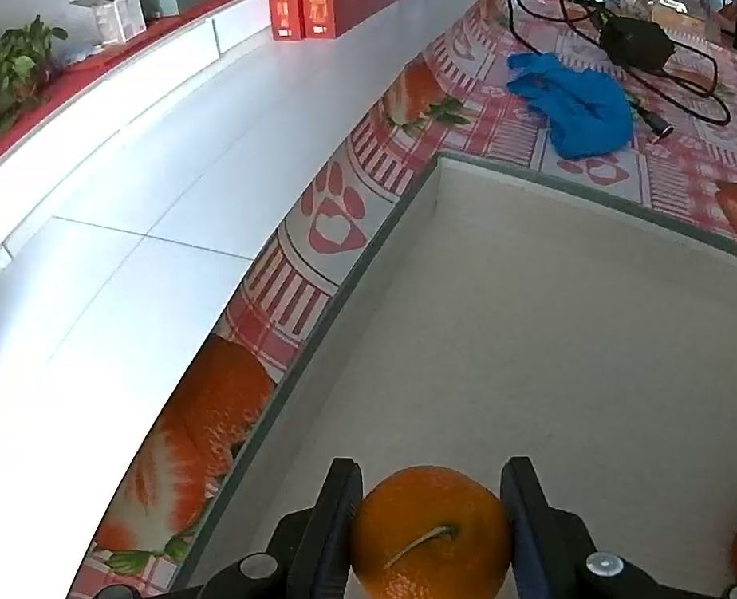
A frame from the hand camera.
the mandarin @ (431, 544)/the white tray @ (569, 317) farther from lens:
white tray
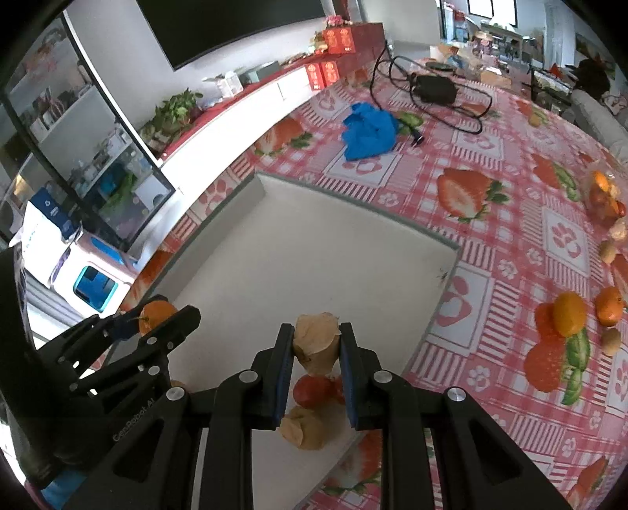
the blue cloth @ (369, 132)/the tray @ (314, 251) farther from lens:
blue cloth
